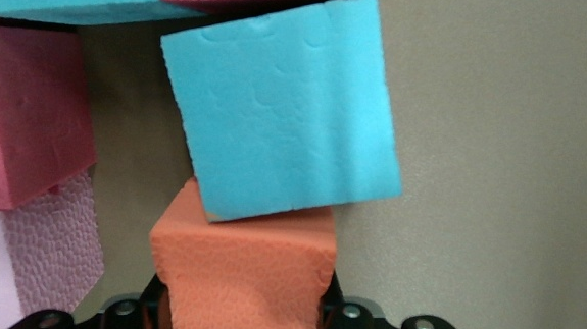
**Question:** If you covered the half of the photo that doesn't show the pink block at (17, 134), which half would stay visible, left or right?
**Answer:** left

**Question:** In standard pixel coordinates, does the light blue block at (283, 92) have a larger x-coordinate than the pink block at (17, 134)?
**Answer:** yes

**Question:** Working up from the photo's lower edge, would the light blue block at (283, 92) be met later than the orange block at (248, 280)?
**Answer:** yes

